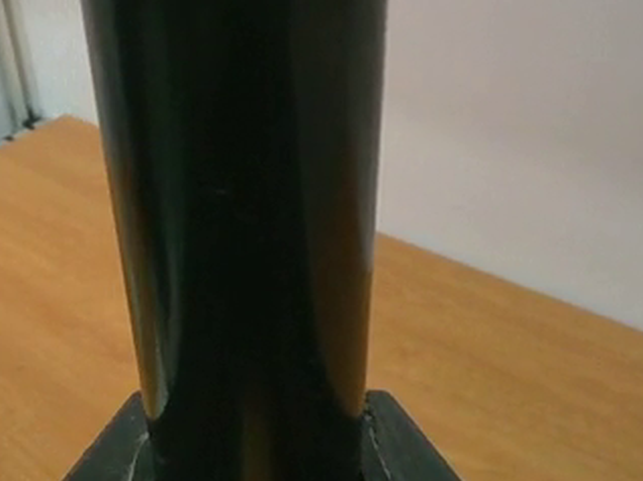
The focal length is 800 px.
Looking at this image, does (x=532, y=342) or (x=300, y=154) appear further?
(x=532, y=342)

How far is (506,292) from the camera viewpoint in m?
0.605

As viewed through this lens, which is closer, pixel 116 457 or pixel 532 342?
pixel 116 457

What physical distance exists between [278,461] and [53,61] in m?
0.832

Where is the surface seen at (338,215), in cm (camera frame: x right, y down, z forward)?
(0.1, -0.2, 6.2)

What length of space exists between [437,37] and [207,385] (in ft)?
1.676

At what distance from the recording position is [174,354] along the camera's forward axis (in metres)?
0.067

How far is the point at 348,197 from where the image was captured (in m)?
0.062

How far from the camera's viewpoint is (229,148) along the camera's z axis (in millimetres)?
55

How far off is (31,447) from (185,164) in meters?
0.484

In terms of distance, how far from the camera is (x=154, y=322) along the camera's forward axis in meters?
0.067

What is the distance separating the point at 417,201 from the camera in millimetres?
633

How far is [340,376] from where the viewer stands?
0.237 ft

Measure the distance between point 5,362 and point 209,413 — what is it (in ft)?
1.734

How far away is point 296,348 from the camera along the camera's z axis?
6.7 centimetres

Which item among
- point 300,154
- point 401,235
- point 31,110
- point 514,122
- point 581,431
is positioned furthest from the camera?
point 31,110

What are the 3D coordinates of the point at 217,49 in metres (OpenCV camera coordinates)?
(-0.007, -0.013, 0.051)

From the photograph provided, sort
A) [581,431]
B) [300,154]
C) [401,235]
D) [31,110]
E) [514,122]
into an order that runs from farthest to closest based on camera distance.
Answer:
[31,110]
[401,235]
[514,122]
[581,431]
[300,154]

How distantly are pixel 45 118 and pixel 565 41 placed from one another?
60.9 centimetres

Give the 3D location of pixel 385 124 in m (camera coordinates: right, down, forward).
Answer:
(0.048, -0.090, 0.612)

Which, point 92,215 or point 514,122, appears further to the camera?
point 92,215

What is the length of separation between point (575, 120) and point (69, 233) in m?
0.415

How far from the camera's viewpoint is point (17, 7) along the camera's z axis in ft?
2.667
